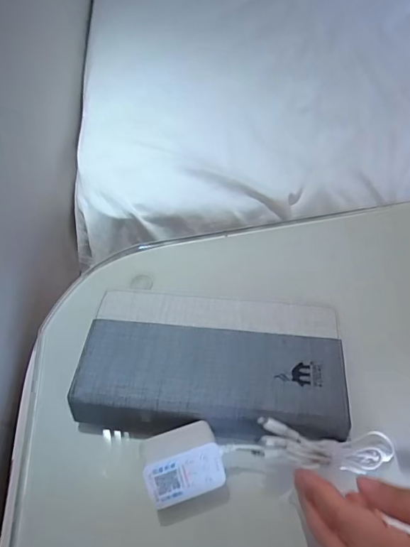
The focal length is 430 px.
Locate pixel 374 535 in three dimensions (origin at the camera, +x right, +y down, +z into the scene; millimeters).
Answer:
(94, 145, 236)

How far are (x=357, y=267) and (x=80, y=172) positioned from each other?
419mm

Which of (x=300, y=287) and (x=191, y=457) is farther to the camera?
(x=300, y=287)

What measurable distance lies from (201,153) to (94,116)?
0.225 metres

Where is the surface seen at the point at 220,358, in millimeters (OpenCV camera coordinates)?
(13, 74, 370)

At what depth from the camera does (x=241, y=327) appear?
388 millimetres

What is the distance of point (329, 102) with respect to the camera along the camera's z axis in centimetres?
71.9

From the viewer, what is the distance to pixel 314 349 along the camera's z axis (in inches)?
14.64

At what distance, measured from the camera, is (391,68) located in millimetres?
755

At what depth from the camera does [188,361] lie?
0.370 m

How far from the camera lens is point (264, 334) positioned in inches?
15.12

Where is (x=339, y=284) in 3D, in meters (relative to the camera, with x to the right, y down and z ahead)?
(0.154, 0.013, 0.490)

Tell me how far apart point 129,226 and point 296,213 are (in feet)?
0.781

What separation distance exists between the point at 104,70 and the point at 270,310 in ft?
4.207

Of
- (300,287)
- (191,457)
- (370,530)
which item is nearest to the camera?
(370,530)

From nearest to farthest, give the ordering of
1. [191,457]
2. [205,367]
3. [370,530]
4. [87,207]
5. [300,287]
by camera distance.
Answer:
[370,530] < [191,457] < [205,367] < [300,287] < [87,207]

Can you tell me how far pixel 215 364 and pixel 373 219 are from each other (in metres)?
0.283

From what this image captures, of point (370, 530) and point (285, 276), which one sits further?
point (285, 276)

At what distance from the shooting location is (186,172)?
607 mm

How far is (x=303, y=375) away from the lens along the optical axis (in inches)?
14.09

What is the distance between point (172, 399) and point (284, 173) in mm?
385

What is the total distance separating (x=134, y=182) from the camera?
1.986 feet
